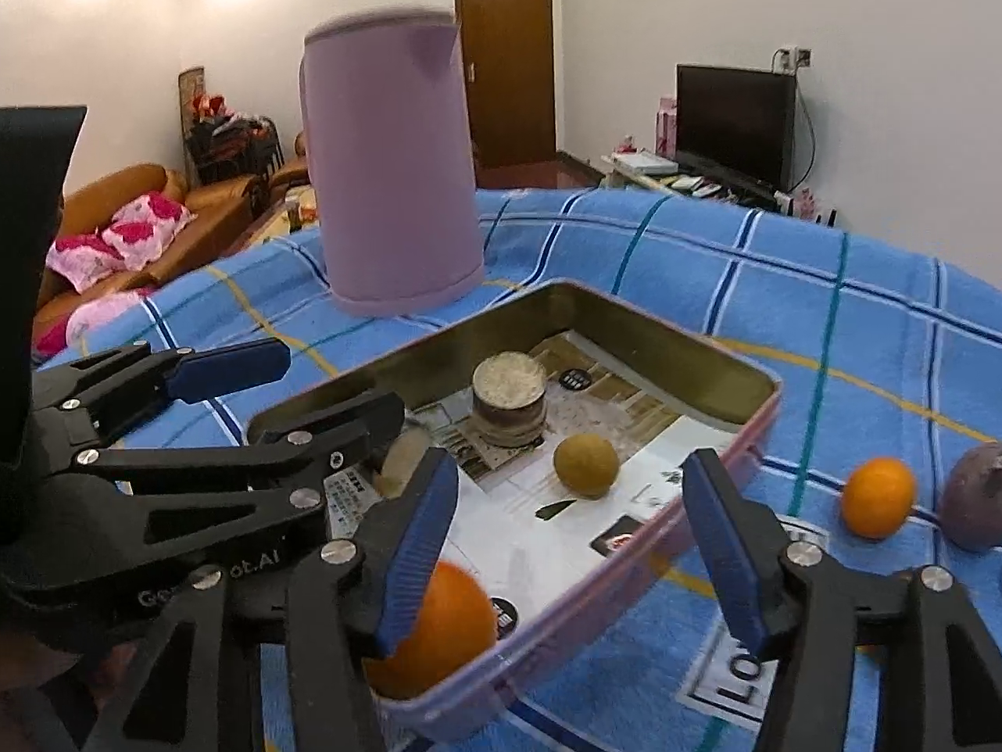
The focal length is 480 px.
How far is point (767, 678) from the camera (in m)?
0.124
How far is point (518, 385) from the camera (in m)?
0.218
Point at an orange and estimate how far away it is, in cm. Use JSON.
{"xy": [437, 628], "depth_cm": 10.2}
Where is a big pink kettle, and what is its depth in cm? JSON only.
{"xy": [395, 170], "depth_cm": 30.4}
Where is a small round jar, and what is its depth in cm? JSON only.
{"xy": [509, 397], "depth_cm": 21.3}
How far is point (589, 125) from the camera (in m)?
3.498
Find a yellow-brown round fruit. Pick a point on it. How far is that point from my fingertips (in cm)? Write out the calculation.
Where the fingertips would meet: at (572, 466), depth ≈ 12.9 cm
Yellow-brown round fruit: at (585, 465), depth ≈ 19.2 cm
Ahead = object depth - fingertip depth = 19.2 - 12.9 = 6.3 cm
Right of the fingertips ≈ 0.6 cm
Down from the fingertips ≈ 1.7 cm
Straight-line distance = √(ahead² + right² + down²) = √(6.3² + 0.6² + 1.7²) = 6.6 cm
